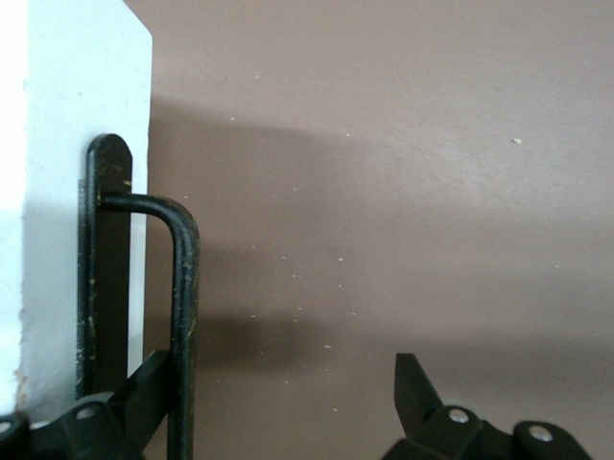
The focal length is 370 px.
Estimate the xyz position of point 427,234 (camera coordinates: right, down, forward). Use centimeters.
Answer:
(9.2, 0.0, 29.0)

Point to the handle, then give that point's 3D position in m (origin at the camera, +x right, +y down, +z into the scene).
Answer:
(183, 307), at (-0.046, 0.027, 0.136)

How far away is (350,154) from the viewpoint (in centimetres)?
28.6

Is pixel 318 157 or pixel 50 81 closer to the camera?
pixel 50 81

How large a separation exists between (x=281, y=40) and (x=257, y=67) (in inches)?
1.06

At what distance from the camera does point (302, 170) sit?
11.29 inches

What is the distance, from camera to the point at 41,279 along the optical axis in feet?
0.388

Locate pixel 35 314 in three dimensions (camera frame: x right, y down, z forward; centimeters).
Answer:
(-8.7, 2.6, 11.6)

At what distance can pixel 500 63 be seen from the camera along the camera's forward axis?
282 mm

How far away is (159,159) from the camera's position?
0.943 feet

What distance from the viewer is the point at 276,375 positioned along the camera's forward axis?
0.297m

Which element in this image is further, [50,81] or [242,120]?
[242,120]

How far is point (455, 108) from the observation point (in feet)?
0.931

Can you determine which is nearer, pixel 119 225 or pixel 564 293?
pixel 119 225

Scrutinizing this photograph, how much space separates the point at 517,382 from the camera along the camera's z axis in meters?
0.297

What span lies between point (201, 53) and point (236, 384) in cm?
26.1

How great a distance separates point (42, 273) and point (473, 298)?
0.917ft

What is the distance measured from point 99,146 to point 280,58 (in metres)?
0.185
